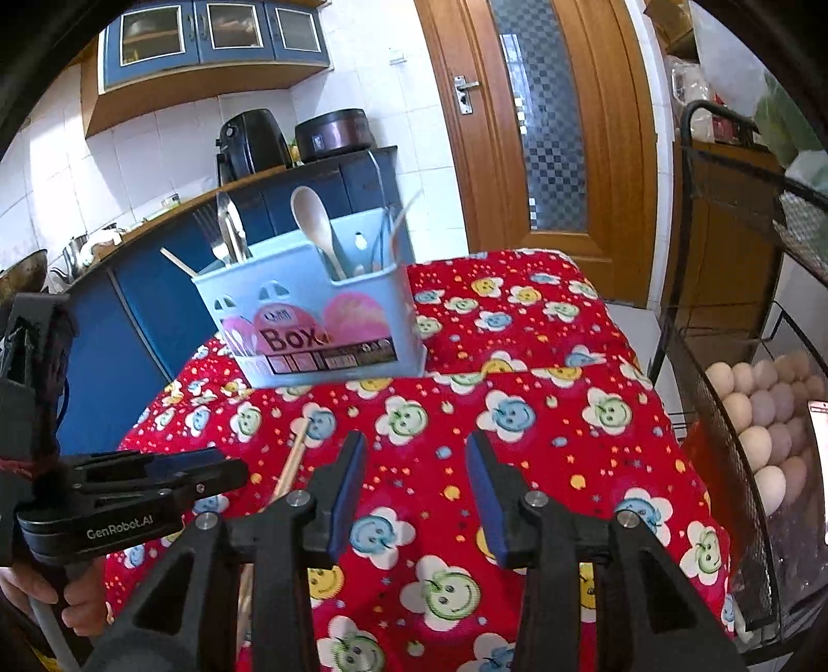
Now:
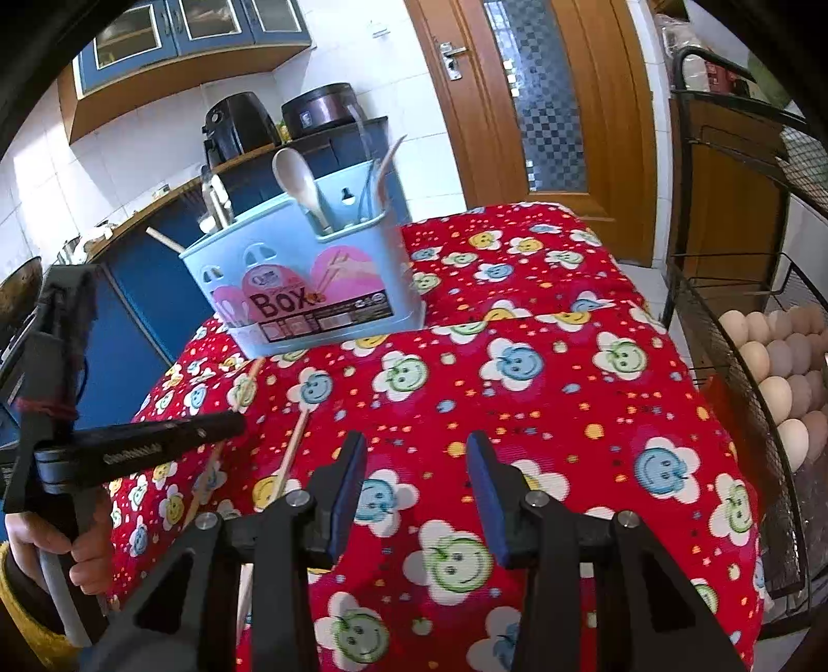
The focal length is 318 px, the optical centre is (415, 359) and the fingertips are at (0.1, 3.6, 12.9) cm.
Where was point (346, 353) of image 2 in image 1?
[351, 393]
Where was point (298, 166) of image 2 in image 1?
[315, 206]
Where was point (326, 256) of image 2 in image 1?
[338, 301]
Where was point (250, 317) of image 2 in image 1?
[258, 349]
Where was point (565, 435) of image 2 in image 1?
[551, 485]
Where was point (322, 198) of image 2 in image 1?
[335, 240]
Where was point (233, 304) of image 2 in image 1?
[242, 334]
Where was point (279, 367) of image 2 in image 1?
[283, 400]
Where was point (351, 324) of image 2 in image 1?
[356, 366]
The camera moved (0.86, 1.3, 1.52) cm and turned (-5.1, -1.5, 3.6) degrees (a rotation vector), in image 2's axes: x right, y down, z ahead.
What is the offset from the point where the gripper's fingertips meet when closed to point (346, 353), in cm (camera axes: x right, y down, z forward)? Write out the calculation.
Match in image 1: (351, 393)
Lens distortion: small
Corrected for the turn = (351, 393) rotated by (5.1, 1.5, -3.6) degrees = (361, 368)
Shift in x = 361 - 346 = 15 px
Pixels from centre = 361 - 415 = -54 px
Depth = (focal length * move right - pixels from centre * move ahead) / shift = (318 * 0.86 - (-54) * 1.52) / 15 = (273.48 - (-82.08)) / 15 = 355.56 / 15 = 23.7 cm
Right of the camera = (x - centre x) * depth / focal length = (346 - 415) * 23.7 / 318 = -5.1 cm
Down from the camera = (y - centre y) * depth / focal length = (353 - 359) * 23.7 / 318 = -0.4 cm
From the fingertips = (right, down, depth) - fingertips = (-5.1, -0.4, 23.7) - (0.1, 3.6, 12.9) = (-5.2, -4.0, 10.8) cm
Between the fingers? no
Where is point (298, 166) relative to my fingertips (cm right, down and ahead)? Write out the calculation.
Match in image 1: (315, 206)
Lens distortion: too large to triangulate
Depth by eye ≈ 21.4 cm
Right of the camera ≈ -9.6 cm
Down from the camera ≈ -15.9 cm
From the fingertips = (right, down, depth) - fingertips = (-9.6, -15.9, 21.4) - (0.1, 3.6, 12.9) = (-9.7, -19.5, 8.5) cm
Between the fingers? no
